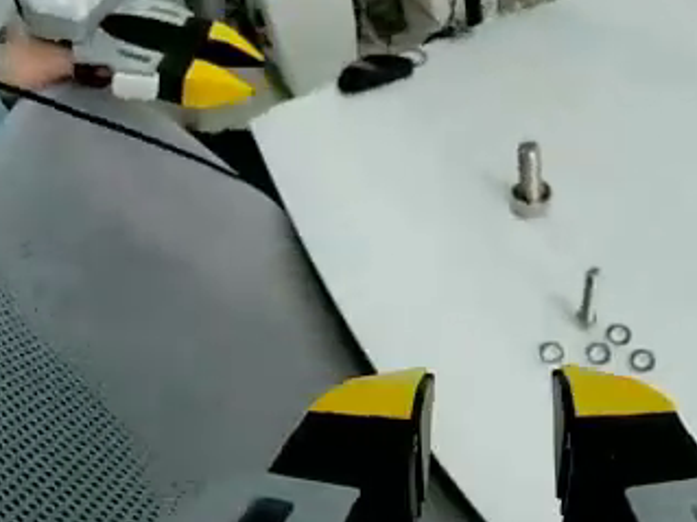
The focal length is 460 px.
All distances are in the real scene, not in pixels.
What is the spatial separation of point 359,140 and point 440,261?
22.5 centimetres

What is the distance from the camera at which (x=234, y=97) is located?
30.9cm

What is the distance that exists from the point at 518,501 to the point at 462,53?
61.9cm

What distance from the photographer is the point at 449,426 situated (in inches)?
11.50

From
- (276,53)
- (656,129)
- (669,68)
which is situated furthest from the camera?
(276,53)

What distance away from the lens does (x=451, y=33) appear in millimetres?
697

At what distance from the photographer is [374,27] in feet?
8.20

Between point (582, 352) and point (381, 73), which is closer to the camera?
point (582, 352)

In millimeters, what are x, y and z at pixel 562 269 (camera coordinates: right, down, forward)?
(168, 11, 342)

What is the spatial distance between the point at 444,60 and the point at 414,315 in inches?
17.69

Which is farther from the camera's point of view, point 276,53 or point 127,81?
point 276,53

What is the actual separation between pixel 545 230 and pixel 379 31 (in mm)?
2490

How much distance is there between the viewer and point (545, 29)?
63.8 centimetres

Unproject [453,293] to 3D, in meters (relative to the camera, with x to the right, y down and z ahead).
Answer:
(0.082, 0.027, 0.361)

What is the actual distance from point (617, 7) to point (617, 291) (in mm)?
650

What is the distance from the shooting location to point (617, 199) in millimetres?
367

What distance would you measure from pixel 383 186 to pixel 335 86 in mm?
278

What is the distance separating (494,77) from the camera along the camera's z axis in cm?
56.7

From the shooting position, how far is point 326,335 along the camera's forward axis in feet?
1.26

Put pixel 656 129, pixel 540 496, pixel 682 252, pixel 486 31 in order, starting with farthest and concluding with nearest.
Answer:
pixel 486 31 → pixel 656 129 → pixel 682 252 → pixel 540 496

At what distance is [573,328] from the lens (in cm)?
30.6

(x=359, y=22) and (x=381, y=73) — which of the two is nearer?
(x=381, y=73)

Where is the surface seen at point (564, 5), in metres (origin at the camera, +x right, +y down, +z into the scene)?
(0.386, -0.470, 0.692)
